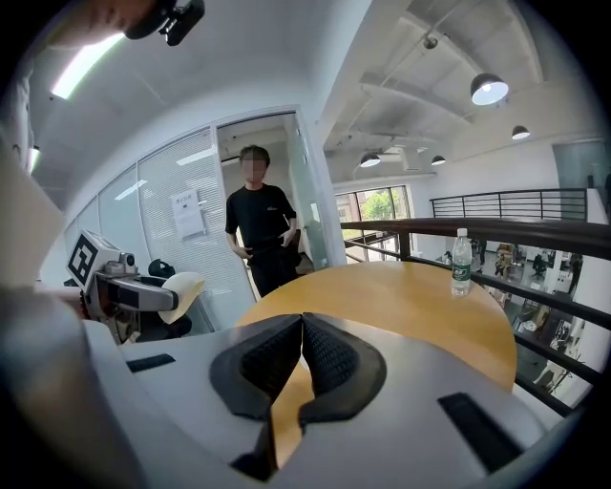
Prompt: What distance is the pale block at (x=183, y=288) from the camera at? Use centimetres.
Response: roughly 14 centimetres

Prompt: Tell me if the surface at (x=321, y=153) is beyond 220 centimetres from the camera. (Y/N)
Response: N

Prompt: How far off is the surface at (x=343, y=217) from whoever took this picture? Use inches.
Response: roughly 195 inches

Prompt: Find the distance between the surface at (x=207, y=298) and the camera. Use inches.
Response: roughly 51 inches

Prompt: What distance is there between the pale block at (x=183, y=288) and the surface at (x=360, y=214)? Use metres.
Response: roughly 5.57 metres

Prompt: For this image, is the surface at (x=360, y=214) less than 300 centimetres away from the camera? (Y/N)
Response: N

